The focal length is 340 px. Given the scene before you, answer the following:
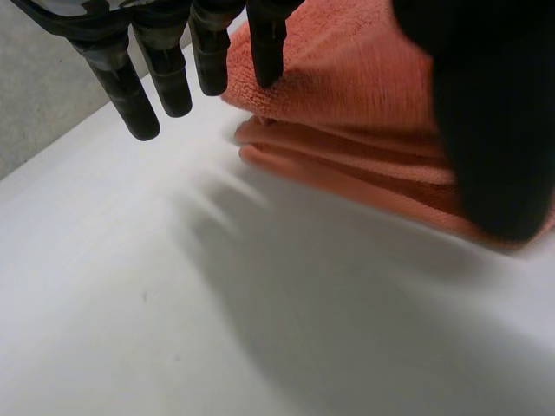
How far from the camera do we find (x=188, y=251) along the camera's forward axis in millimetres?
203

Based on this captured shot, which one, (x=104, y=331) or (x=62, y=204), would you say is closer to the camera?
(x=104, y=331)

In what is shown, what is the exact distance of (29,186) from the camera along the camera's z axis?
43.3 cm

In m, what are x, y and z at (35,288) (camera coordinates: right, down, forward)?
(-0.171, 0.054, 0.237)

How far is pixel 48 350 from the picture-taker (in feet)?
0.614

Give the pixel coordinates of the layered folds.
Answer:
(347, 165)

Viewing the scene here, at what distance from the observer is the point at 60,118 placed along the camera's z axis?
564mm

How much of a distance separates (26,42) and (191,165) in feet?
1.464

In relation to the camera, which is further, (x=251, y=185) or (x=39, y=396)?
(x=251, y=185)

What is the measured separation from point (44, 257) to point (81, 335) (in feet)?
0.371

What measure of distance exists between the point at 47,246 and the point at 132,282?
5.09 inches

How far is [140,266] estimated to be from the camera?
0.208m

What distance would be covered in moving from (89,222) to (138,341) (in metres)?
0.145

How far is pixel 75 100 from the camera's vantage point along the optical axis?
0.566m

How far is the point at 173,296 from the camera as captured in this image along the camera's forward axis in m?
0.183

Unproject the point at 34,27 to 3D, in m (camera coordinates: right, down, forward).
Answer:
(-0.366, -0.276, 0.506)

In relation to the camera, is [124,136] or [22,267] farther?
[124,136]

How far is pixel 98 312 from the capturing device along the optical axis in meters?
0.193
